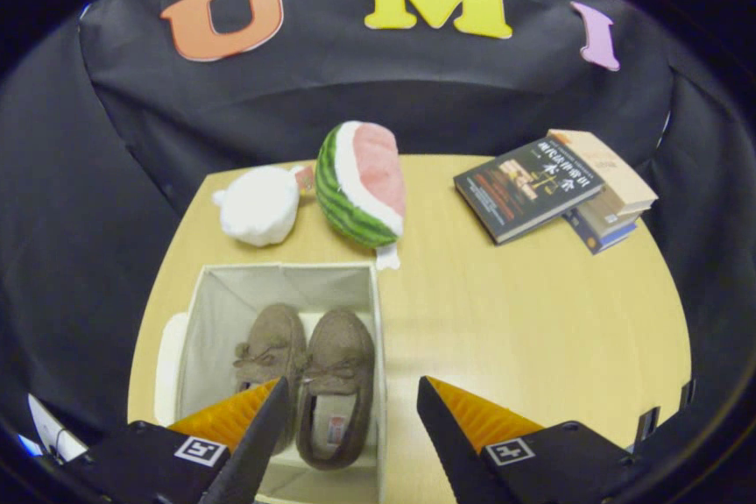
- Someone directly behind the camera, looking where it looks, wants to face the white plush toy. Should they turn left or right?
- left
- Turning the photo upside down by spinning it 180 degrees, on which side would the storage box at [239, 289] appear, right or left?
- right
